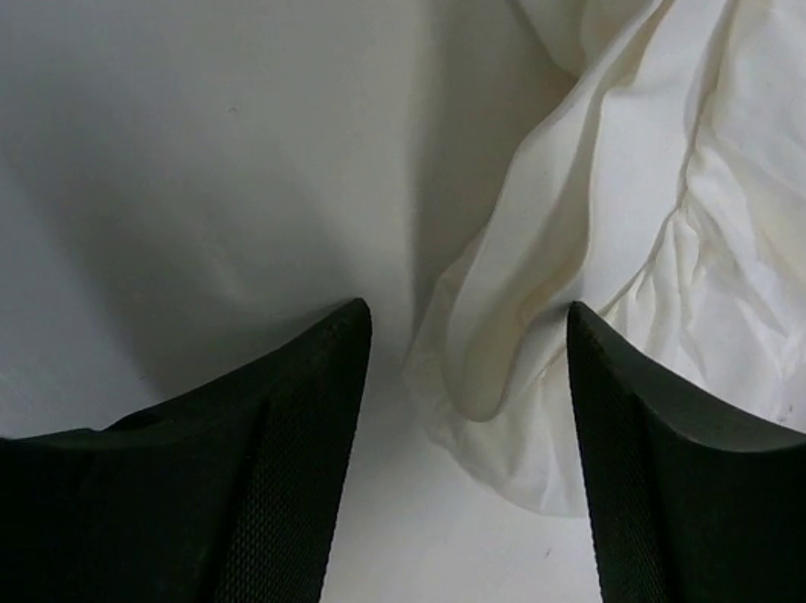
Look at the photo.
[request] What is the separation between the fingertips and the white crinkled clothing, in cm?
[reply] 9.9cm.
